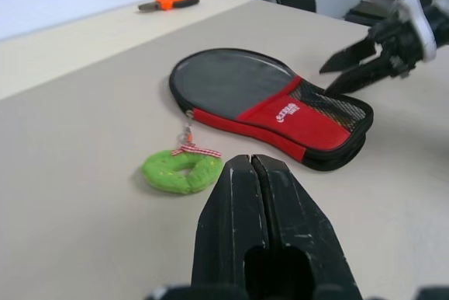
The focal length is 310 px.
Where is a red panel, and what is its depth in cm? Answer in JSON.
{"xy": [288, 113], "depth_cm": 35.3}
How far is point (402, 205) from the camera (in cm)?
28.8
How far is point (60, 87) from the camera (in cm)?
42.3
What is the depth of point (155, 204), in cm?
27.2
